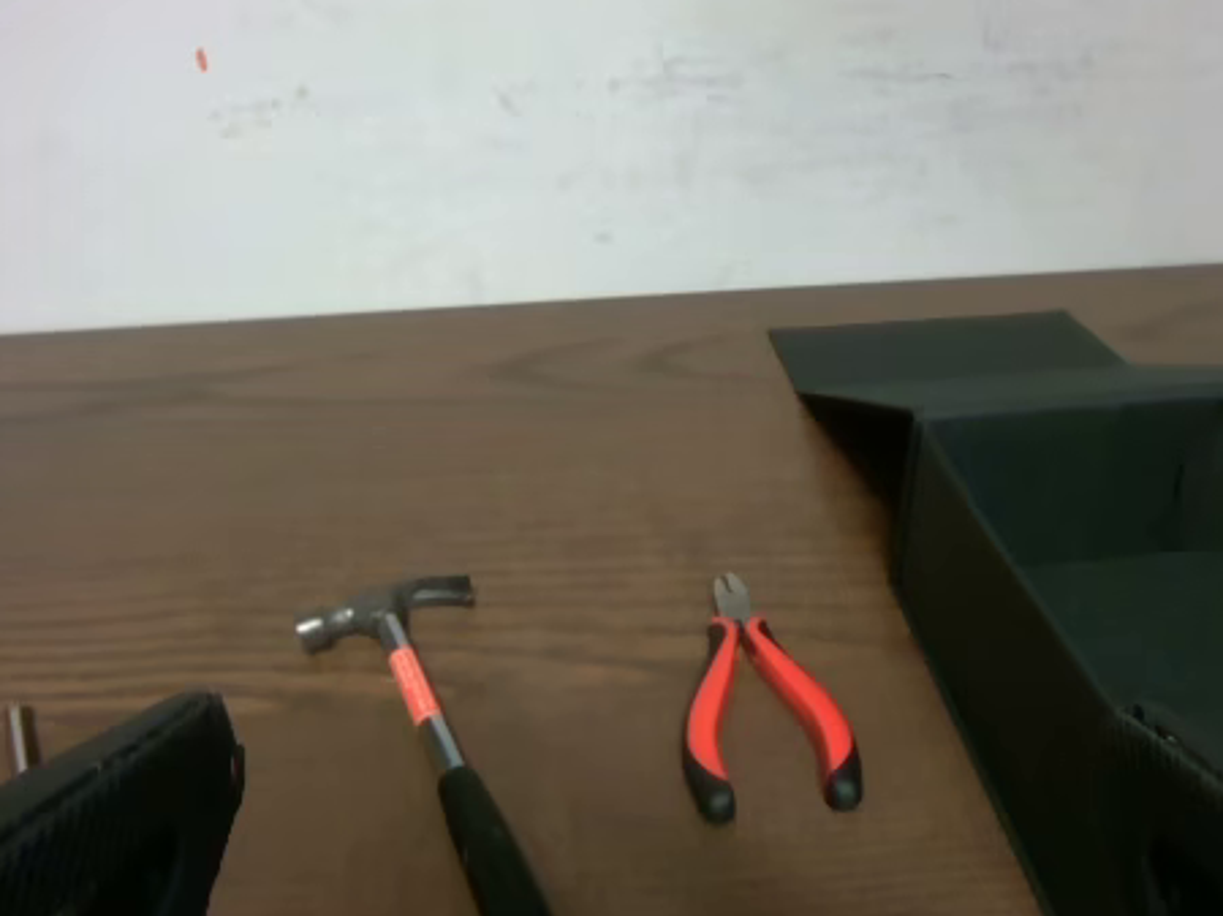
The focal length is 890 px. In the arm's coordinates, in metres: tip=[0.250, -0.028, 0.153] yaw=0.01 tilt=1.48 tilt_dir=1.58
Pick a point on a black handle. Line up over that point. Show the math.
Black handle: at (474, 808)
Where the gripper would land: below the image
Offset right in the image: about -0.062 m
Offset up in the image: about 0.106 m
Image right, in the arm's axes = (cos(yaw), sin(yaw)) = (cos(0.01), sin(0.01)) = (1.000, 0.010)
Image up, in the arm's axes = (-sin(yaw), cos(yaw)) = (-0.010, 1.000)
Move = offset right * image right + offset up * image up = -0.062 * (1.000, 0.010) + 0.106 * (-0.010, 1.000) = (-0.063, 0.105) m
Target = tip + move = (0.250, -0.028) + (-0.063, 0.105) = (0.187, 0.077) m
Length of the move = sqrt((-0.063)^2 + 0.105^2) = 0.122 m
Lined up to begin with (within 0.02 m)? 0.122 >= 0.02, so no
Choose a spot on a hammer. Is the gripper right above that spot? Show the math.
Hammer: at (376, 612)
Where the gripper would land: below the image
Offset right in the image: about -0.117 m
Offset up in the image: about 0.192 m
Image right, in the arm's axes = (cos(yaw), sin(yaw)) = (cos(0.01), sin(0.01)) = (1.000, 0.010)
Image up, in the arm's axes = (-sin(yaw), cos(yaw)) = (-0.010, 1.000)
Move = offset right * image right + offset up * image up = -0.117 * (1.000, 0.010) + 0.192 * (-0.010, 1.000) = (-0.119, 0.191) m
Target = tip + move = (0.250, -0.028) + (-0.119, 0.191) = (0.131, 0.163) m
Length of the move = sqrt((-0.119)^2 + 0.191^2) = 0.225 m
Lined up (within 0.02 m)? 0.225 >= 0.02, so no
